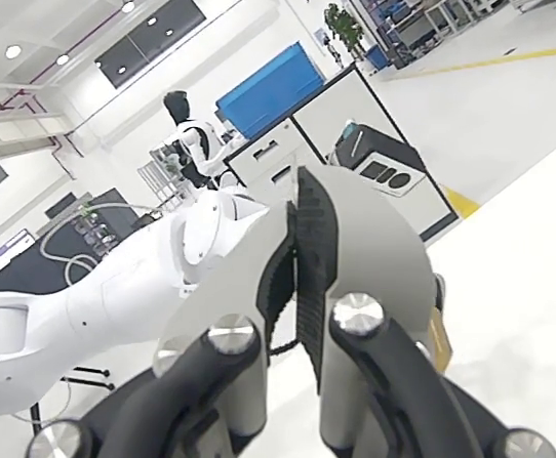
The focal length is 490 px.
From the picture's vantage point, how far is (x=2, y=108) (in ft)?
22.728

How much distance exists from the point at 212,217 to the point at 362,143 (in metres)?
0.170

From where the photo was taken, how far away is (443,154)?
3.355m

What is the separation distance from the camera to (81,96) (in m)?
6.973

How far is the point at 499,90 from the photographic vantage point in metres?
3.725

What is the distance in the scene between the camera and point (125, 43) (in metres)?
6.933

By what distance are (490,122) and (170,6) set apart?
210.18 inches

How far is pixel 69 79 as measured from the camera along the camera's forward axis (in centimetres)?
692.6

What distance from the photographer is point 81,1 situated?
20.840ft

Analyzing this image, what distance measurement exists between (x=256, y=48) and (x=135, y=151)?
90.14 inches

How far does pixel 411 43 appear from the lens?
21.767 feet

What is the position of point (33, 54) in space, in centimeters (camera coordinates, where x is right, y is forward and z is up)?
(-349.3, 673.6, 250.9)

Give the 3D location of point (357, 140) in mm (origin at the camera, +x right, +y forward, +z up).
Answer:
(60, 358, 65)

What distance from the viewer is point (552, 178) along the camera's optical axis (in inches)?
23.74

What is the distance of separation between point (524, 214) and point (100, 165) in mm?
6980

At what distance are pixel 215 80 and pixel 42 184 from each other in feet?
9.516

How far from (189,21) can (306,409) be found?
285.96 inches

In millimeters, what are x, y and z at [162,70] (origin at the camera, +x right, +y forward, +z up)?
(-1609, 6821, 2275)

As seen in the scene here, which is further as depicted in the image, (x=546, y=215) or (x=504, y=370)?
(x=546, y=215)
